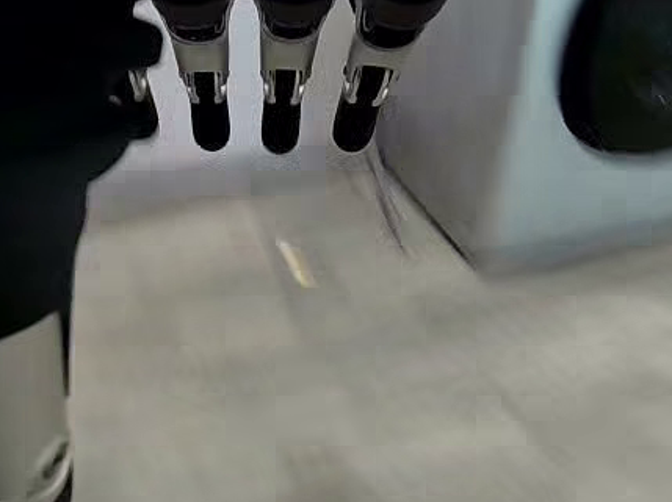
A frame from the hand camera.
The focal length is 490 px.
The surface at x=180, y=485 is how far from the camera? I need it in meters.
The camera is 0.607 m from the surface at x=180, y=485.
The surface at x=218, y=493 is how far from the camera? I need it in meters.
The camera is 0.602 m from the surface at x=218, y=493.
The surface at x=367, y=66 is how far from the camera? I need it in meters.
The camera is 0.165 m from the surface at x=367, y=66.
